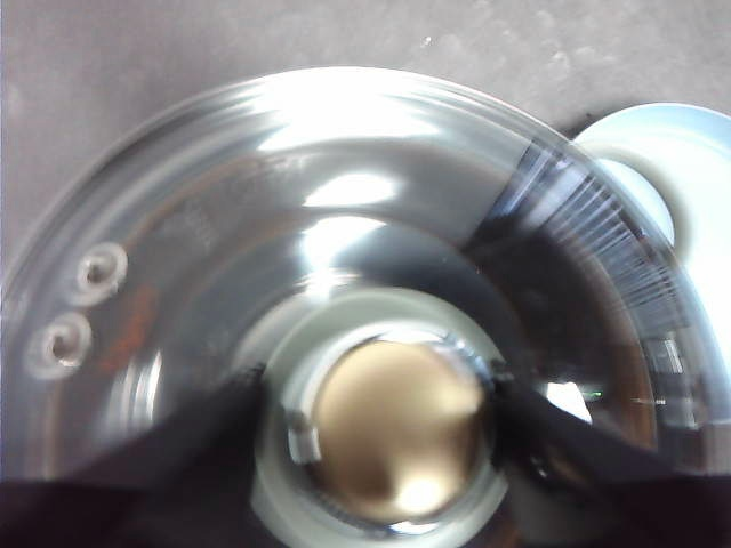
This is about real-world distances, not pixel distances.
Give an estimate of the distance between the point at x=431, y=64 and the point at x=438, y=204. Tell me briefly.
They're about 19.8 cm apart.
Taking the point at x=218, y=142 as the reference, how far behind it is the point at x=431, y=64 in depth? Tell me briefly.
by 17.3 cm
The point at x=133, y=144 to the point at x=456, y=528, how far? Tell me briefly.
approx 16.0 cm
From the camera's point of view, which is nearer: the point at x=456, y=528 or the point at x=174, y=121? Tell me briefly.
It's the point at x=456, y=528.
